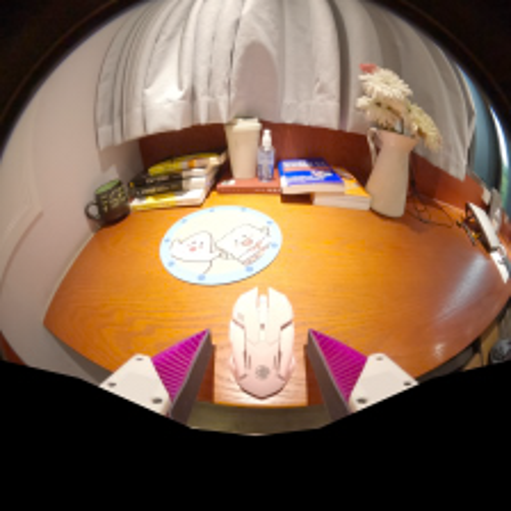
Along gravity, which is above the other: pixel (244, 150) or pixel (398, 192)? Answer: pixel (244, 150)
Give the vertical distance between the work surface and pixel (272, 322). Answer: approx. 3.9 centimetres
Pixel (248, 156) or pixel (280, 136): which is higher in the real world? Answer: pixel (280, 136)
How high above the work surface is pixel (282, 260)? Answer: approx. 0.0 centimetres
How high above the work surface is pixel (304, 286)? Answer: approx. 0.0 centimetres
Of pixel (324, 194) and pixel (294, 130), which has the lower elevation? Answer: pixel (324, 194)
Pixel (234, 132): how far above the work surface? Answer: approx. 15.5 centimetres
